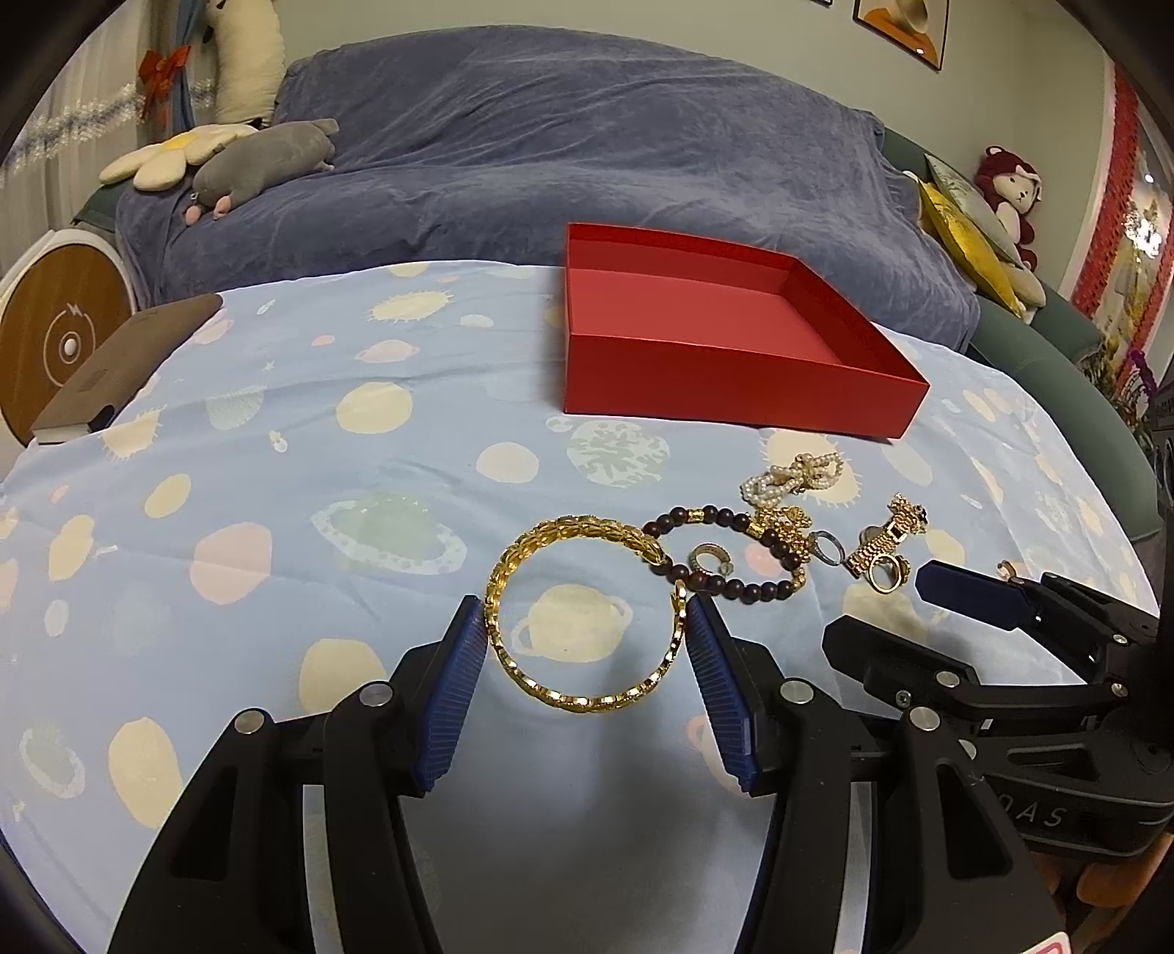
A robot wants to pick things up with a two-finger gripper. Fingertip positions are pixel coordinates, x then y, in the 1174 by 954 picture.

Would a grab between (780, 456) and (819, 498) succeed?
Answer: Yes

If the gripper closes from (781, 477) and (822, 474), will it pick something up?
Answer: No

